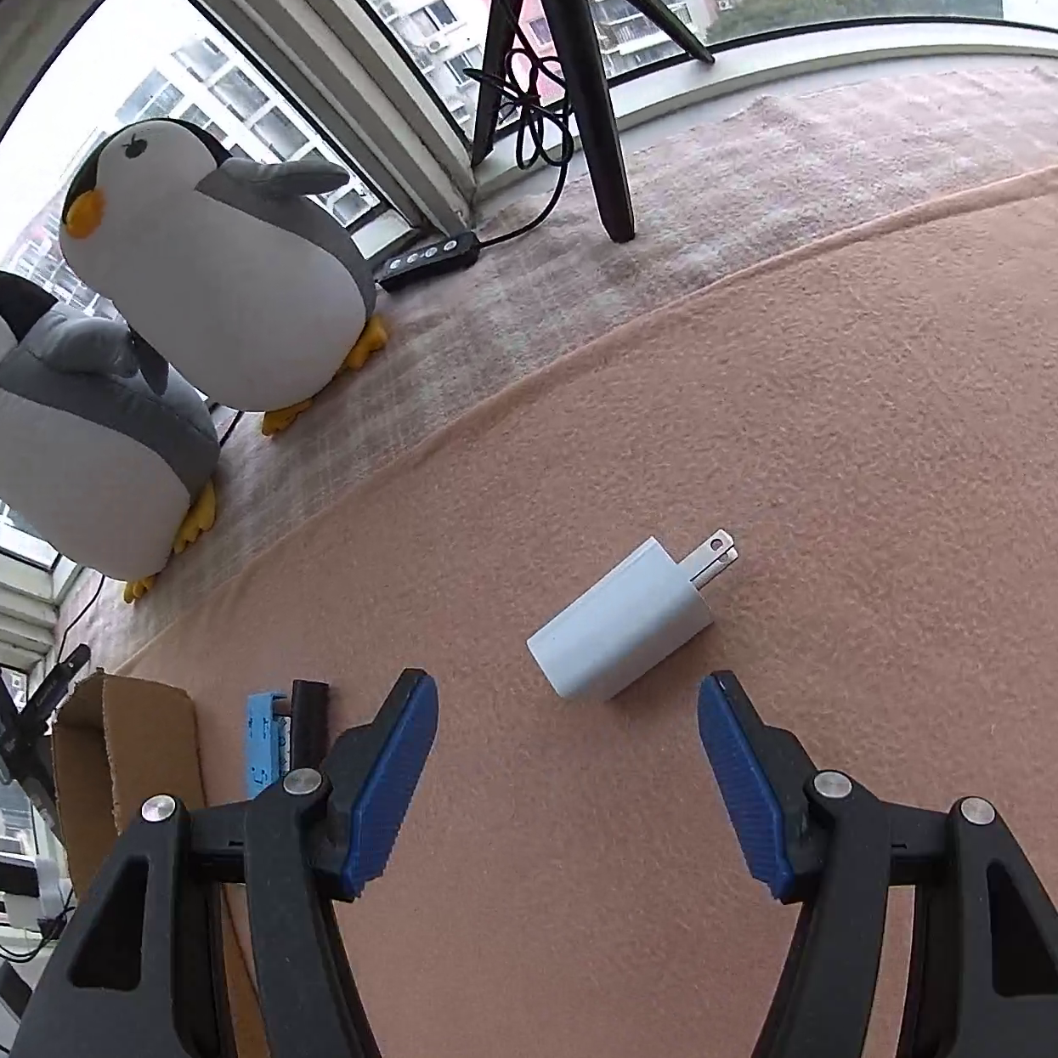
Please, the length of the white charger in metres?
0.063 m
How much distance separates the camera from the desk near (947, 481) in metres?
0.140 m
